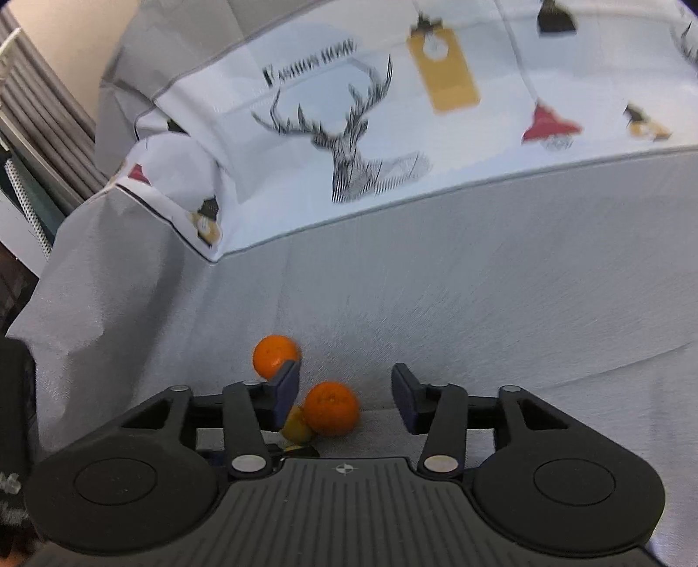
- the small yellow fruit at 296,430 / the orange at 330,406 distance: 3 cm
- measured depth of the small yellow fruit at 296,430: 21 cm
- the orange at 330,406 aperture needed: 4 cm
